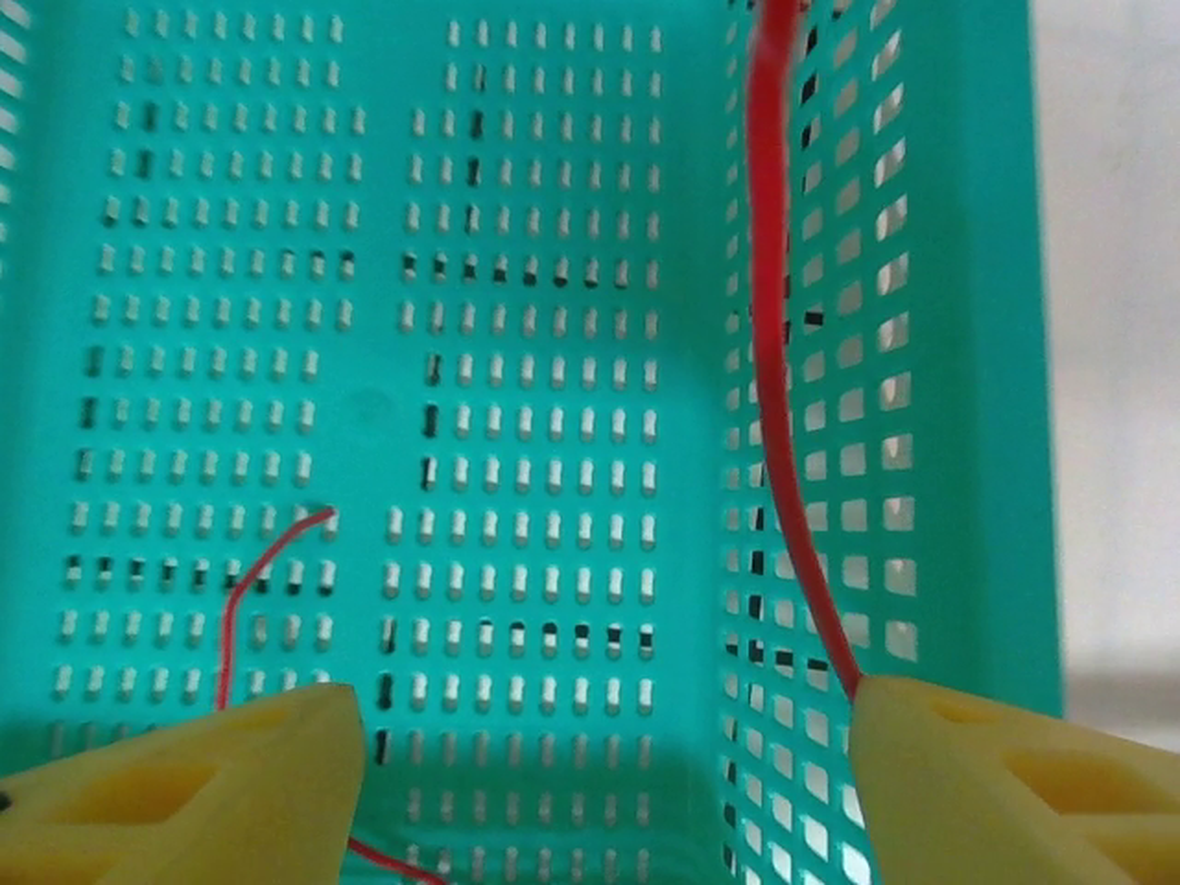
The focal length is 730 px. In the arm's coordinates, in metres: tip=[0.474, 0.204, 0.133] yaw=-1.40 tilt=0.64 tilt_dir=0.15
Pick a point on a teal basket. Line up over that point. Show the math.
Teal basket: at (399, 266)
Where the gripper would land: (596, 643)
Gap right in the picture: about -0.056 m
Gap up in the picture: about 0.110 m
Picture right, in the arm's axes = (cos(yaw), sin(yaw)) = (cos(-1.40), sin(-1.40)) = (0.170, -0.985)
Picture up, in the arm's axes = (-sin(yaw), cos(yaw)) = (0.985, 0.170)
Move = gap right * picture right + gap up * picture up = -0.056 * (0.170, -0.985) + 0.110 * (0.985, 0.170) = (0.099, 0.074) m
Goal = tip + move = (0.474, 0.204) + (0.099, 0.074) = (0.573, 0.278) m
Length of the move = sqrt(0.099^2 + 0.074^2) = 0.124 m
Lined up to begin with (within 0.02 m)? 0.124 >= 0.02, so no
